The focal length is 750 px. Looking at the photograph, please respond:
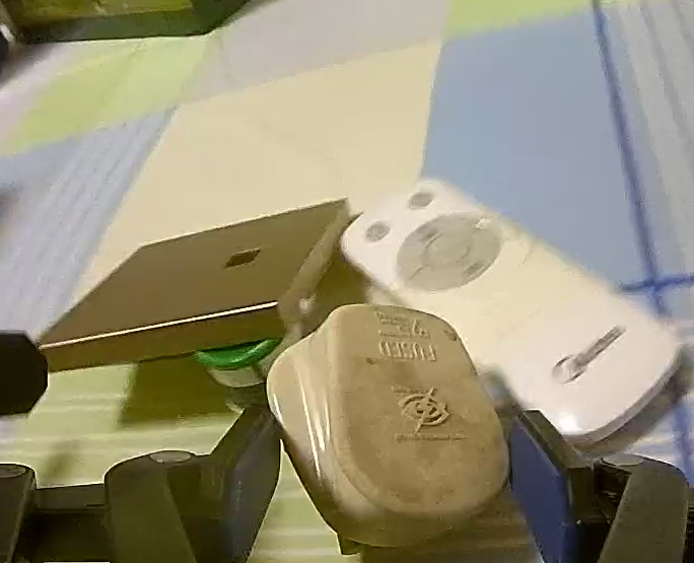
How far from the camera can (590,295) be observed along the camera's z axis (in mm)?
193

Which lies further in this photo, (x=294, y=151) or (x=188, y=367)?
(x=294, y=151)

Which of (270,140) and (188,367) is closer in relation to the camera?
(188,367)

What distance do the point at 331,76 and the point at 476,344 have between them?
200 mm

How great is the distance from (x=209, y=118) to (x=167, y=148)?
2.6 centimetres

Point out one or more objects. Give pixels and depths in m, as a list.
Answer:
- white plug adapter [391,420]: 0.128 m
- flat gold box [204,288]: 0.225 m
- white remote [503,299]: 0.202 m

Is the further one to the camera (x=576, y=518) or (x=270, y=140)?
(x=270, y=140)

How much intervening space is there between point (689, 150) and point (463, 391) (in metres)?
0.153

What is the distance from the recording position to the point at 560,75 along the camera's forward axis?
0.292m

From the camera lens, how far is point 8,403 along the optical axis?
0.146m

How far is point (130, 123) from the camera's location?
40.0 cm

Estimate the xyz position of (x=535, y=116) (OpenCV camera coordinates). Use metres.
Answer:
(0.071, -0.063, 0.279)

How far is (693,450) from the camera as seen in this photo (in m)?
0.166

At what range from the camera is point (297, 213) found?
0.265m

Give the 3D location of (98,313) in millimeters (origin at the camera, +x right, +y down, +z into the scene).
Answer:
(-79, 11, 235)

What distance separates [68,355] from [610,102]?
8.26 inches

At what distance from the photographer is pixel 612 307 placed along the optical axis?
0.188 meters

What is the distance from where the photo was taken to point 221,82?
0.394 metres
